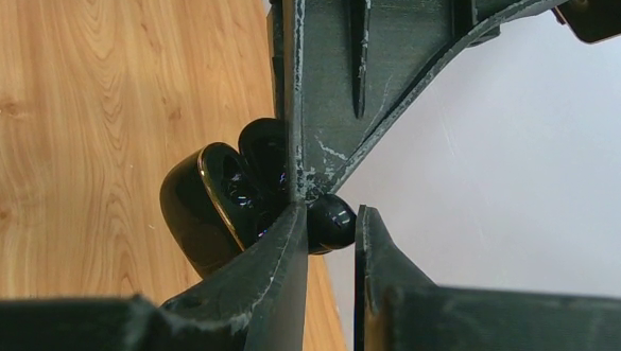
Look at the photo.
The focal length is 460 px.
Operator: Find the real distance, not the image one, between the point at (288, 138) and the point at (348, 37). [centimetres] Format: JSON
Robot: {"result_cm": 3.9}
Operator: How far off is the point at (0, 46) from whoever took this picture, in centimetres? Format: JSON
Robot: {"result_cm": 40.5}
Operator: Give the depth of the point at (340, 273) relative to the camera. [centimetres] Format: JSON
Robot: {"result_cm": 68.0}
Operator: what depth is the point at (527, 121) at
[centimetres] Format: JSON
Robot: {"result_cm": 55.1}
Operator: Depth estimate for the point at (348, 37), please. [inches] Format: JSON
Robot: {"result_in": 5.8}
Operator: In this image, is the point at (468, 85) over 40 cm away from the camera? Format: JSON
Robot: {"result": true}
